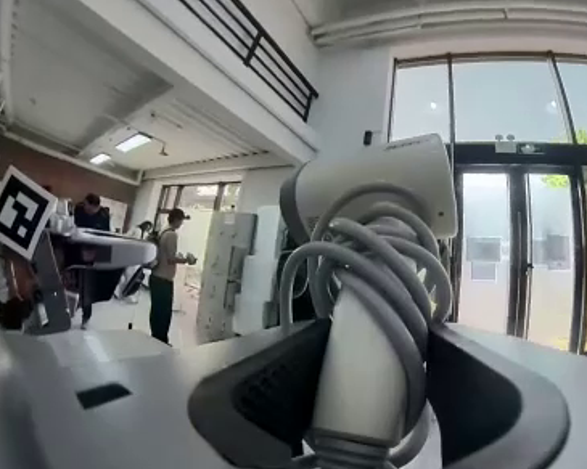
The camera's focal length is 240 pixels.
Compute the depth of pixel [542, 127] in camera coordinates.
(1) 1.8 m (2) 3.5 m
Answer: 1
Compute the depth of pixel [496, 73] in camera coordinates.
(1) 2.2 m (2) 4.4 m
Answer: 1
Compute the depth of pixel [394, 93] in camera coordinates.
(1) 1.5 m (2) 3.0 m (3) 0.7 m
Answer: 2
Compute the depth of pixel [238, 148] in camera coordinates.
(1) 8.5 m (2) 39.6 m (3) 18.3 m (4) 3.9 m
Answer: 4
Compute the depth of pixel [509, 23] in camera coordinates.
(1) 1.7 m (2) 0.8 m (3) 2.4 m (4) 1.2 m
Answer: 1
